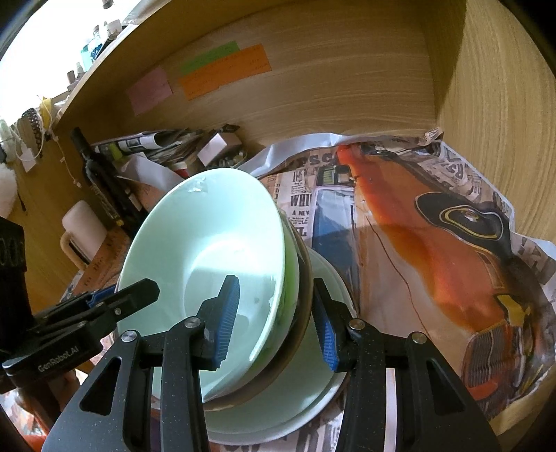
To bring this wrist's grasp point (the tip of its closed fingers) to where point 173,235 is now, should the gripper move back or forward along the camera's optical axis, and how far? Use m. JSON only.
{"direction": "forward", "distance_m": 0.034}

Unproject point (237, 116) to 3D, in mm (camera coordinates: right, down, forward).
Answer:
(-76, -246, 414)

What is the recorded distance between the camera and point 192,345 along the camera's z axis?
0.216 ft

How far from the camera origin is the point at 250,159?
437 mm

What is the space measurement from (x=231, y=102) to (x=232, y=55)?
0.108 m

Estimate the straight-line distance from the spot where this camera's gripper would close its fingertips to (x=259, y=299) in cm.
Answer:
1.2

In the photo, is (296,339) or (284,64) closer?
(296,339)

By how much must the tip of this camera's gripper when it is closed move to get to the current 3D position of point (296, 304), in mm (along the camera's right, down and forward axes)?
(10, -3, -37)

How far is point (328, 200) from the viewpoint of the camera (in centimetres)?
30.0

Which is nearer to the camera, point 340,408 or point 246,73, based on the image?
point 340,408

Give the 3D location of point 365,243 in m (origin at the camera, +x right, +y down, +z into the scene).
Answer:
(0.100, 0.015, 0.216)

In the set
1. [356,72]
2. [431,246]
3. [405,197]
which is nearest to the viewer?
[431,246]

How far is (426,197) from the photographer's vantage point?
0.778 ft

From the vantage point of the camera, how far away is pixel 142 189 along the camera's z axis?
39.1cm

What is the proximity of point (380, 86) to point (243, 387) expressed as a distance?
0.462 meters

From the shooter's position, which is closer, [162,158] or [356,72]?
[356,72]

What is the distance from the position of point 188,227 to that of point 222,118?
0.362m

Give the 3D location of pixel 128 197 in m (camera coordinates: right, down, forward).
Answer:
(-0.299, -0.068, 0.371)

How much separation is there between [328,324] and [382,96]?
418 millimetres

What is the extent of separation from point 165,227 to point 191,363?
0.419ft

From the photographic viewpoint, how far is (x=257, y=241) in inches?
5.54

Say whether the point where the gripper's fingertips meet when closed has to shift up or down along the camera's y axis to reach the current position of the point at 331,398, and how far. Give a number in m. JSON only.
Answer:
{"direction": "down", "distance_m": 0.067}

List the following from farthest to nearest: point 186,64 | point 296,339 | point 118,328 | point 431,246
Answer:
point 186,64
point 431,246
point 118,328
point 296,339

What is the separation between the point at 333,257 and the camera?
0.716ft

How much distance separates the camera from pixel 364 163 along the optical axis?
0.348 metres

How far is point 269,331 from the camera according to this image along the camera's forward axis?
2.85 inches

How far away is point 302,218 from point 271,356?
8.74 inches
